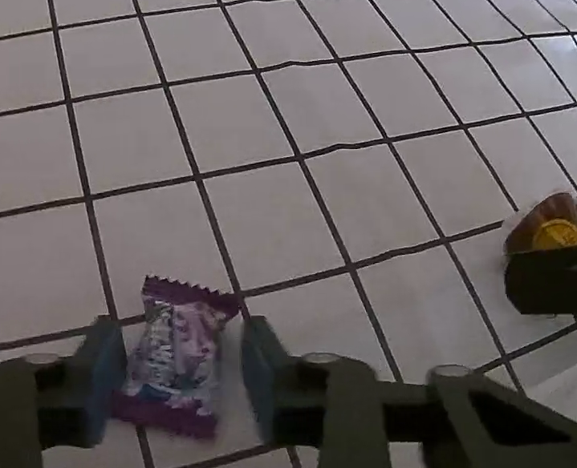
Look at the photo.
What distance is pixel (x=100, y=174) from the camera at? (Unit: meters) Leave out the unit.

0.192

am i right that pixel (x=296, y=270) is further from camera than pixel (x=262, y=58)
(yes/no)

No.

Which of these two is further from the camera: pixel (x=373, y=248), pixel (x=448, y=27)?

pixel (x=448, y=27)

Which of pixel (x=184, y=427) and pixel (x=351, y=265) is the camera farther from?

pixel (x=351, y=265)

